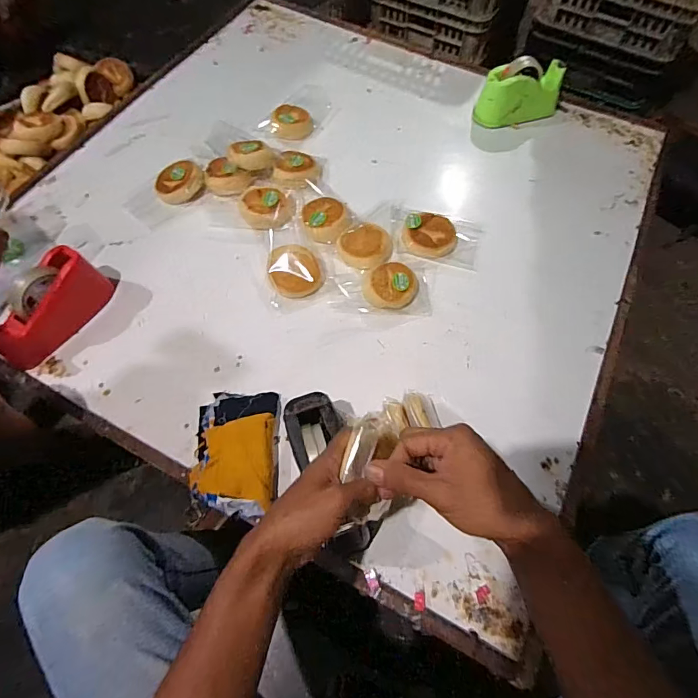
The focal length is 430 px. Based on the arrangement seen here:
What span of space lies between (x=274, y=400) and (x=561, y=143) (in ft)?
2.921

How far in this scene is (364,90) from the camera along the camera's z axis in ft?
3.463

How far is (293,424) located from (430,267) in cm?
40.4

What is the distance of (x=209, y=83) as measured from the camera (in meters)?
1.046

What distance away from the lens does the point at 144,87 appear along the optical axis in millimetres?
1073

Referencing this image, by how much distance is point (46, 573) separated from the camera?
0.380 metres

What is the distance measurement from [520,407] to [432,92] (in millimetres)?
825

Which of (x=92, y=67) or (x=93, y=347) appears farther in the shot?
(x=92, y=67)

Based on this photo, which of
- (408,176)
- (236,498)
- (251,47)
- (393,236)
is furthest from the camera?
(251,47)

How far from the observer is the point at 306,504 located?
0.357 meters

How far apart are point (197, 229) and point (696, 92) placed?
5.480 feet

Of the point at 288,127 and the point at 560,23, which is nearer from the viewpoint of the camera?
the point at 288,127

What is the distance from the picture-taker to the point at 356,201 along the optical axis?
0.885 m

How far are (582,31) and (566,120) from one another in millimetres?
396

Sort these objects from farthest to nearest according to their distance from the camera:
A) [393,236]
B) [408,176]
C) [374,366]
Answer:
[408,176] > [393,236] > [374,366]

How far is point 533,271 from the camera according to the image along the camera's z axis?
32.22 inches

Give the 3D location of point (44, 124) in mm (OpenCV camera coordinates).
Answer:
(-737, -544, 1048)

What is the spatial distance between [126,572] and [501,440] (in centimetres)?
52.0

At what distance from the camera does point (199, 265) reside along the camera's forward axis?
82.0 cm

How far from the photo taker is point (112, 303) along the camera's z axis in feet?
2.605

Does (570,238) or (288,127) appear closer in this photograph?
(570,238)

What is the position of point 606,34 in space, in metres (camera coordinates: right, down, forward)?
(0.714, -0.870, 1.155)

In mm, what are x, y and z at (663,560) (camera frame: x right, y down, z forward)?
(319, 215, 428)
